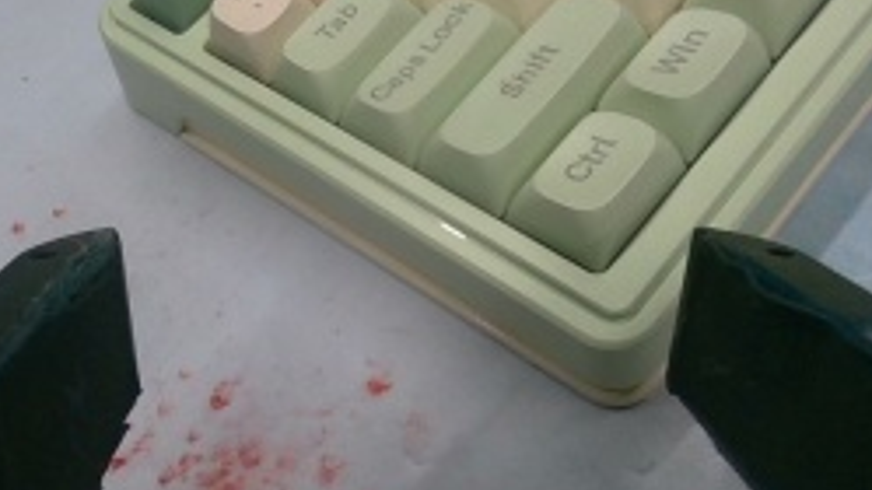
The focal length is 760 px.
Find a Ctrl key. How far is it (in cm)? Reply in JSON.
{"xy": [593, 169], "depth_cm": 11.2}
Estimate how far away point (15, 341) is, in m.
0.08
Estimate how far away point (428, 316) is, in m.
0.14
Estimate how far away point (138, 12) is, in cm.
16.6
